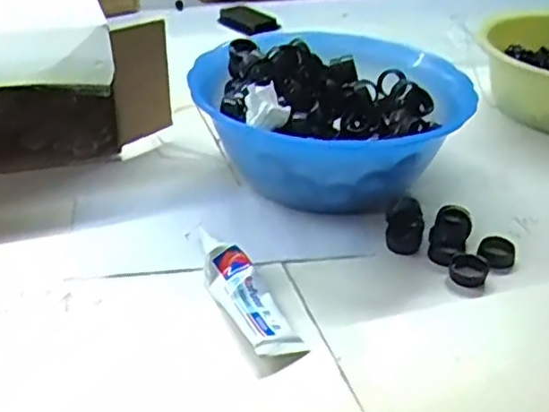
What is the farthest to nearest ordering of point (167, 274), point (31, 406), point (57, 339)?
point (167, 274) → point (57, 339) → point (31, 406)

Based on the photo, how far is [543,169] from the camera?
2.299ft

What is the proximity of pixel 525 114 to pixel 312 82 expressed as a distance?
31.4 cm

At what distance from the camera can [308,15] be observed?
3.685ft

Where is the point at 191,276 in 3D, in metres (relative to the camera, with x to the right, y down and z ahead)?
(-0.061, 0.051, 0.492)

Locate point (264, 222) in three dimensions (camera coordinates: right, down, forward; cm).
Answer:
(-0.8, 1.4, 55.2)

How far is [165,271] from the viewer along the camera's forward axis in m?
0.500

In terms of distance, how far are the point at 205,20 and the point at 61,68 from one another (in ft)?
1.703

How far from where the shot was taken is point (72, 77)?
55.7 cm

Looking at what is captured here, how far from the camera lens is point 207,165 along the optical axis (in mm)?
642

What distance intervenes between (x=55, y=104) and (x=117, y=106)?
4.10 inches

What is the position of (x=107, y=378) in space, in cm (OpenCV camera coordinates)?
(-10.6, 10.9, 43.0)

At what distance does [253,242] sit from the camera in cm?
54.2

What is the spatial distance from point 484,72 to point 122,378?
0.535m

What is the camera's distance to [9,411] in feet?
1.329

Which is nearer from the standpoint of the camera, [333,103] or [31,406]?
[31,406]

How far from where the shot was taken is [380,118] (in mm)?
650

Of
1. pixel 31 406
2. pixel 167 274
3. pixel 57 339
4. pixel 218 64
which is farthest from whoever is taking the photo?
pixel 218 64

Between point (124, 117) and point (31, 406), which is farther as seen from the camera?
point (124, 117)

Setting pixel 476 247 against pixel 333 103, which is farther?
pixel 333 103

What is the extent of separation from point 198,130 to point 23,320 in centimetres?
27.5

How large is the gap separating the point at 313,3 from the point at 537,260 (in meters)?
0.556

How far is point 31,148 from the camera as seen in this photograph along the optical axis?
655 millimetres
